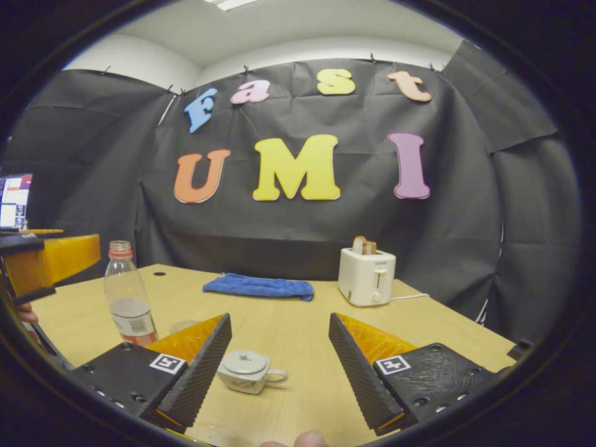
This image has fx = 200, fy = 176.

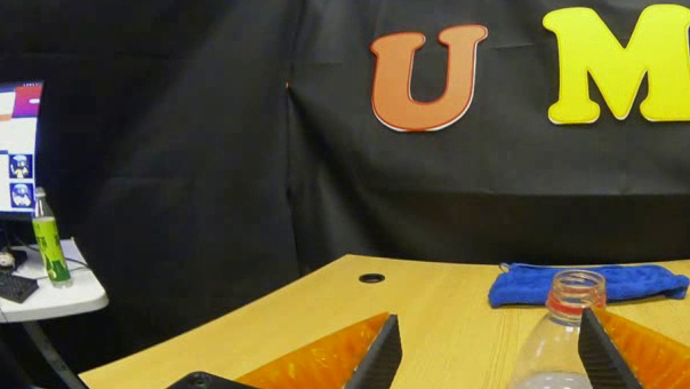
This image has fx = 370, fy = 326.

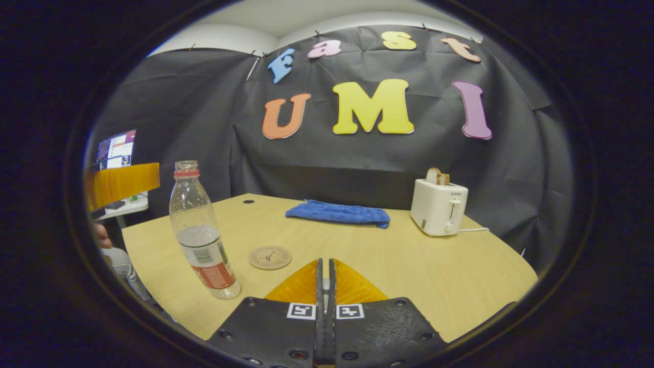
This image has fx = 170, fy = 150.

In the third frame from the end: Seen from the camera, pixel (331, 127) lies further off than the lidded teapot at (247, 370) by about 0.585 meters.
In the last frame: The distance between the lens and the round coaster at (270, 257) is 0.294 meters.
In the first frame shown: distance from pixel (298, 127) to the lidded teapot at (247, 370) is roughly 0.916 meters
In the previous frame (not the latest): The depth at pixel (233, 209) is 0.913 meters.
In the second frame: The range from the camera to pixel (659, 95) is 0.476 meters.
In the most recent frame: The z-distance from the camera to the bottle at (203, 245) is 0.127 meters.
